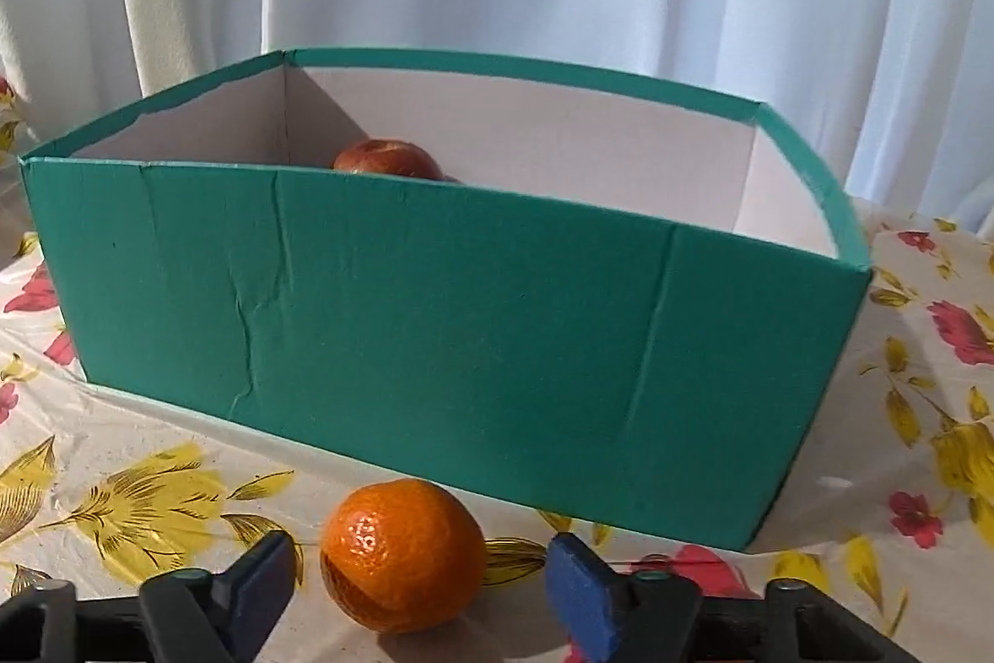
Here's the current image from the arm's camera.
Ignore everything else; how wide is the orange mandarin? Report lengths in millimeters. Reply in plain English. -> The width across the orange mandarin works out to 44 mm.
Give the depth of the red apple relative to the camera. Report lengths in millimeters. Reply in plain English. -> From the lens, the red apple is about 317 mm away.
